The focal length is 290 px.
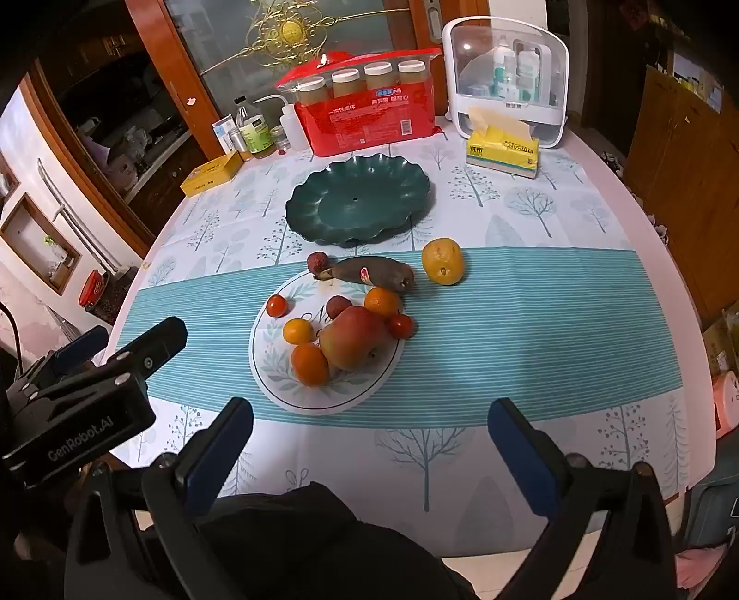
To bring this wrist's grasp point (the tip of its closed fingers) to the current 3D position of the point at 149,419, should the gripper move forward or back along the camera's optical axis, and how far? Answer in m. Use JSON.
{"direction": "back", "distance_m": 0.056}

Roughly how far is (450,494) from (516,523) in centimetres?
7.8

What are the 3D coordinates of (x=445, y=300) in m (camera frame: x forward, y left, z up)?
(0.327, -0.089, 0.021)

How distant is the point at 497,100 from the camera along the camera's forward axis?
0.386 metres

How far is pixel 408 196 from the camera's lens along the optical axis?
16.54 inches

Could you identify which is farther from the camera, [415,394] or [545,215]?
[545,215]

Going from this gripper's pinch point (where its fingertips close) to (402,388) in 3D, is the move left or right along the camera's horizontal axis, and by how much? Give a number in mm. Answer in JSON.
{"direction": "right", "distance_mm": 33}

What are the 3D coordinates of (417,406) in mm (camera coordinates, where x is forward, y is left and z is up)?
(273, -48, -90)

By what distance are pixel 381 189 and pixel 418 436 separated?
0.387 metres

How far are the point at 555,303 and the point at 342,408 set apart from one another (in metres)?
0.281

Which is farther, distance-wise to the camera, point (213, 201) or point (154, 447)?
point (213, 201)

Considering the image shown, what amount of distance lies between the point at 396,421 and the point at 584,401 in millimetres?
209

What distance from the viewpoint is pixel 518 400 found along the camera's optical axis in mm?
253

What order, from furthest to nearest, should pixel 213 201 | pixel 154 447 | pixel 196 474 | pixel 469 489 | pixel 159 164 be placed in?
pixel 159 164
pixel 213 201
pixel 154 447
pixel 469 489
pixel 196 474

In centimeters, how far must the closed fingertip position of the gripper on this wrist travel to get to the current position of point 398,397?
16.2

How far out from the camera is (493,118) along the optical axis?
0.397 meters

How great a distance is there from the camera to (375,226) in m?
0.398

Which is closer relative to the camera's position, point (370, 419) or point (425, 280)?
point (370, 419)

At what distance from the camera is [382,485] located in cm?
24.0

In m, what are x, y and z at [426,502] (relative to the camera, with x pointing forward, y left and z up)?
(0.223, -0.053, -0.176)

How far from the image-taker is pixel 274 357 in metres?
0.335

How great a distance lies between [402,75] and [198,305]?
57.5 cm

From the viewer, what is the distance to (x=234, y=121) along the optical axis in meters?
0.623

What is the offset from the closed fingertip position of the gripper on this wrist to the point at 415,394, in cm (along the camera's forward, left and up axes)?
(15.1, -4.5, -4.3)

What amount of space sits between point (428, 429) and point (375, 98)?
1.884 feet

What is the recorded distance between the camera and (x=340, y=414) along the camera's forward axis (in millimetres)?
285

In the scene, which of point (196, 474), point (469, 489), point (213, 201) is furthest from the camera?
point (213, 201)
